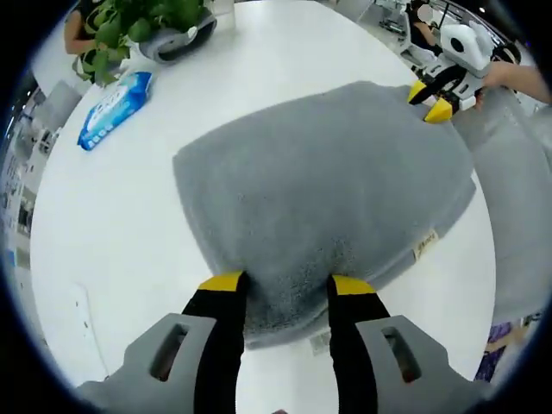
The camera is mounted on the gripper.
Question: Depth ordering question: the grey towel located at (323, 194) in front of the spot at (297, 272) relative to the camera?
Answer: no

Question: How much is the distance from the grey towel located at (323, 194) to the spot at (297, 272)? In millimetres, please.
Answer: It's about 59 millimetres.

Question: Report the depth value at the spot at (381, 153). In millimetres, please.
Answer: 149 millimetres, roughly.

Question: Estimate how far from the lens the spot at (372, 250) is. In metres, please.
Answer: Depth: 0.117 metres.

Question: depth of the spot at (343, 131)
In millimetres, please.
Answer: I'd estimate 158 millimetres.

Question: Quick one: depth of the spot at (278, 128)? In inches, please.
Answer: The camera is 6.4 inches from the spot at (278, 128).

